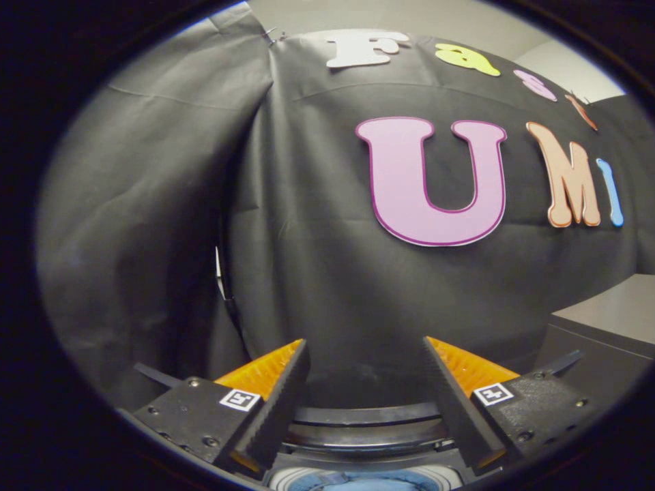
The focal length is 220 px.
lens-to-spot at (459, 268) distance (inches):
10.7
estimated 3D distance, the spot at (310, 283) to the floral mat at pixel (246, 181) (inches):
not visible
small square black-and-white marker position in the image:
(240, 399)
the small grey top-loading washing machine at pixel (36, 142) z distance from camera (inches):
small grey top-loading washing machine not found
